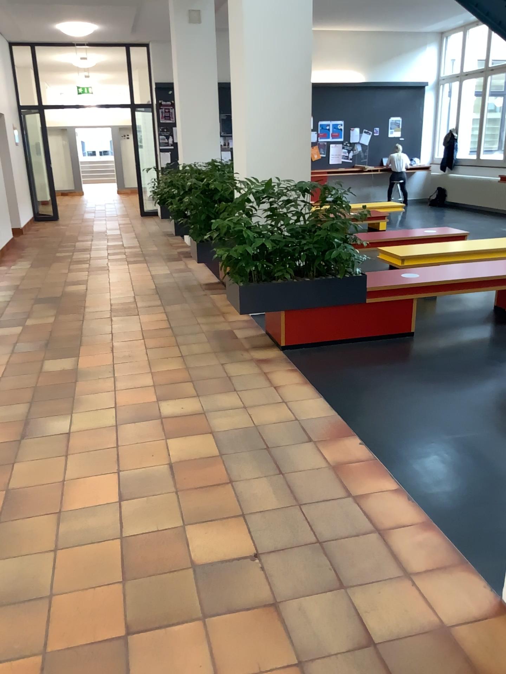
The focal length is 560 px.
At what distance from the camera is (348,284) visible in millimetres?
4262

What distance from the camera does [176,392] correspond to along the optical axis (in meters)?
3.59

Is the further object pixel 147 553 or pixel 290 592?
pixel 147 553

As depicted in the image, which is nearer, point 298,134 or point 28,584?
point 28,584

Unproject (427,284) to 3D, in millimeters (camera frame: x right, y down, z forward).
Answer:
(1398, -362, 4473)

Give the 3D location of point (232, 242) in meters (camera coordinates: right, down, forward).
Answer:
(-0.15, -0.64, 4.11)

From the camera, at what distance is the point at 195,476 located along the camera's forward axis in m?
2.67

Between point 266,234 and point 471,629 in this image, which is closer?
point 471,629

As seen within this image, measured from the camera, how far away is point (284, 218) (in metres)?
4.15

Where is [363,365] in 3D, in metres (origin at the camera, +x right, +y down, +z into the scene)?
(0.79, 0.26, 3.94)

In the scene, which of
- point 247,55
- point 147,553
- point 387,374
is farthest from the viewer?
point 247,55

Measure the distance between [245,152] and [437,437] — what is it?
9.60 feet

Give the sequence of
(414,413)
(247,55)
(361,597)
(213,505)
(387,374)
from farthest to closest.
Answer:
(247,55), (387,374), (414,413), (213,505), (361,597)

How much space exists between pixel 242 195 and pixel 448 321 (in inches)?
81.6

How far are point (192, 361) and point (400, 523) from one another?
7.04 feet

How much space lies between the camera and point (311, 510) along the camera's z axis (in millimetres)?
2395

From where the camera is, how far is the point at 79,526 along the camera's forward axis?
7.60 feet

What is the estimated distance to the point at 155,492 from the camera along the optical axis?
2543mm

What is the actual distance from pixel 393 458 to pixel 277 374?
4.05 ft

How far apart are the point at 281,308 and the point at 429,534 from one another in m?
2.18

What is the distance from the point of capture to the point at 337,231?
4.12 meters

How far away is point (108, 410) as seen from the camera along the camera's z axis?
3.35 meters

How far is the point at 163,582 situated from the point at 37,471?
1056 mm
